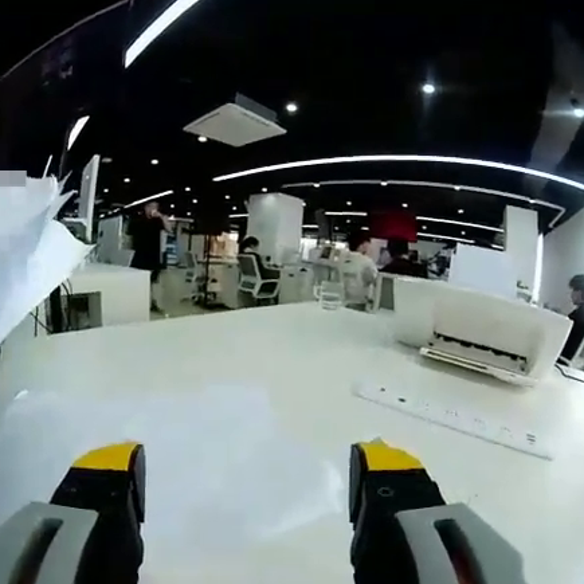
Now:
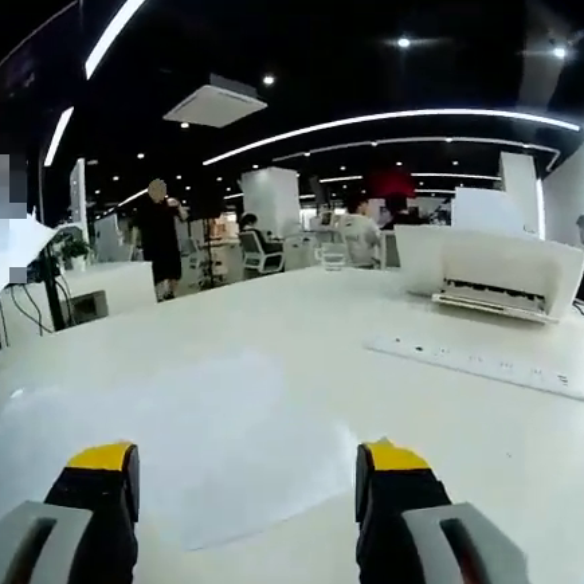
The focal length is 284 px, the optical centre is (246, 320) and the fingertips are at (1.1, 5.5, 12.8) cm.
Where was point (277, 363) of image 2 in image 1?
[273, 399]
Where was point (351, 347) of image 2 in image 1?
[339, 391]
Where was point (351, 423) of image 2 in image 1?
[334, 462]
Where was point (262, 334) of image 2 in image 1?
[260, 369]
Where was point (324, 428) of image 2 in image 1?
[311, 465]
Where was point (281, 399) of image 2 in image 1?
[275, 434]
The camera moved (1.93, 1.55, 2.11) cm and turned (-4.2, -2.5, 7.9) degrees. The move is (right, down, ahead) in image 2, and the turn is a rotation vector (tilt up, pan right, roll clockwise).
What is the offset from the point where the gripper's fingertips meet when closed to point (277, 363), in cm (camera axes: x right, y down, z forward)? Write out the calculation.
Match in image 1: (273, 399)
Lens distortion: too large to triangulate
Depth ≈ 28.3 cm
Right of the camera = (x - centre x) · depth / focal length = (277 - 246) · 28.3 / 284 = 3.1 cm
Down from the camera = (y - centre y) · depth / focal length = (363 - 320) · 28.3 / 284 = 4.3 cm
Offset = (right, down, depth) - fingertips = (3.1, 4.3, 28.3) - (1.1, 5.5, 12.8) = (2.0, -1.2, 15.5) cm
Would closing now pinch that exact spot? no
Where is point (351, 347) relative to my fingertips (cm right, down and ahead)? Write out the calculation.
Match in image 1: (339, 391)
Lens distortion: small
Without the rotation = (339, 391) rotated by (4.2, 2.5, -7.9) degrees = (359, 356)
Parallax in y = 356 - 347 = 9 px, too small to triangulate
Depth ≈ 30.5 cm
Right of the camera ≈ 11.9 cm
Down from the camera ≈ 3.1 cm
Offset = (right, down, depth) - fingertips = (11.9, 3.1, 30.5) - (1.1, 5.5, 12.8) = (10.8, -2.4, 17.7) cm
Would closing now pinch that exact spot? no
